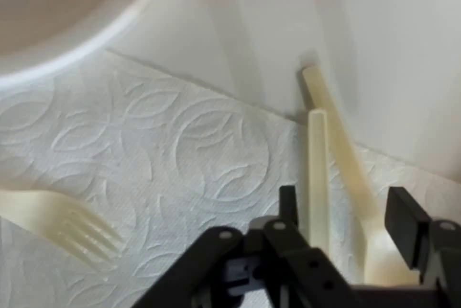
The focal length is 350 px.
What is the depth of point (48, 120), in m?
0.165
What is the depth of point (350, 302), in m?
0.080
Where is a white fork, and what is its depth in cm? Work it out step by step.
Pixel: (46, 212)
Opposite edges: (32, 232), (54, 192)
Apparent size = √((54 - 32)² + (232 - 192)²) = 46 px
Actual size ≈ 2.2 cm
Distance = focal length × actual size / apparent size = 350 × 2.2 / 46 = 16.7 cm
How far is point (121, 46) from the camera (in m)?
0.164
